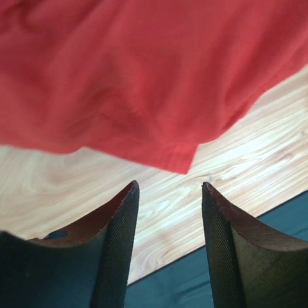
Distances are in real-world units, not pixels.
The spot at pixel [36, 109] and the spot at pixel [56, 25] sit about 0.059 metres from each other.
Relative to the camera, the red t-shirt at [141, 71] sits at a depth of 0.185 metres.
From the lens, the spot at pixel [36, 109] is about 0.185 metres away.
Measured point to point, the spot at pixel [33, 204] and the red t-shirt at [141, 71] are 0.152 metres apart.
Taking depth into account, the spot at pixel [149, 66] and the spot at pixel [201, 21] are 0.048 metres apart.
